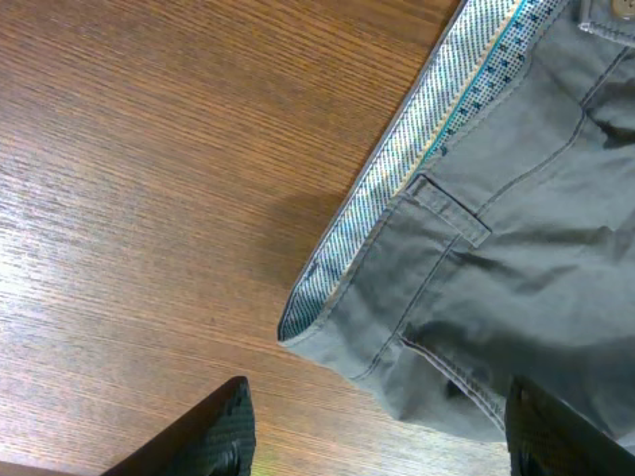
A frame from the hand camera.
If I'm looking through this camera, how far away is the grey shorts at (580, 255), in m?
0.214
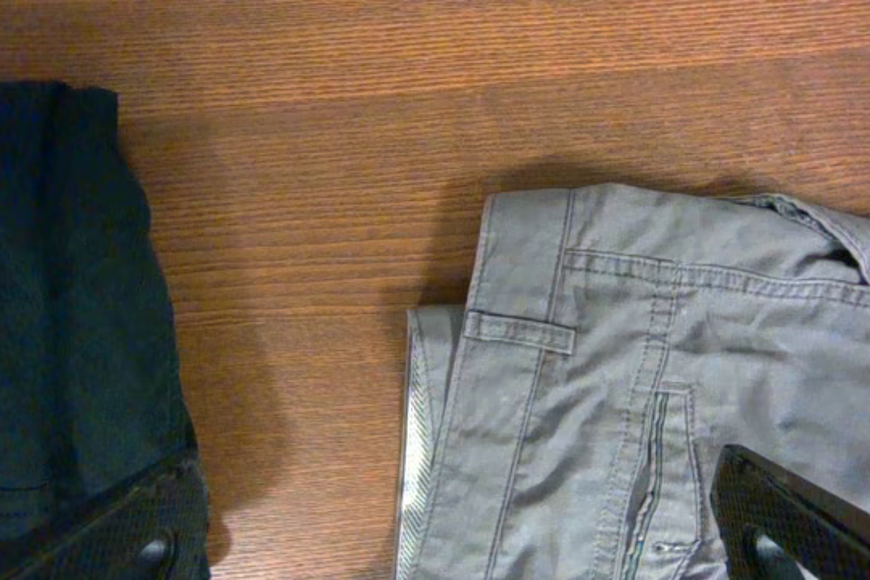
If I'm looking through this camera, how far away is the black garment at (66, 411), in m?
0.206
